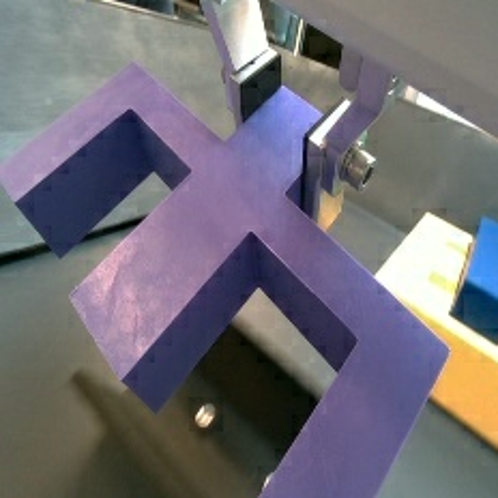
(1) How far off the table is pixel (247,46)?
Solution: 167 mm.
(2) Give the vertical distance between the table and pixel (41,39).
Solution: 114 mm.
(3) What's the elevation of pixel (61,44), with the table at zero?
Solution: 113 mm.
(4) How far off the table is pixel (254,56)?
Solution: 164 mm.
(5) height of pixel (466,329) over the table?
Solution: 53 mm.
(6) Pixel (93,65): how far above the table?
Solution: 101 mm.
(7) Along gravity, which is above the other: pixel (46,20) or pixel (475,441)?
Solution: Pixel (46,20).
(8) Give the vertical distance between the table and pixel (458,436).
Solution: 0 mm.
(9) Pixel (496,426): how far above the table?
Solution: 16 mm.
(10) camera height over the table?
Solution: 174 mm.
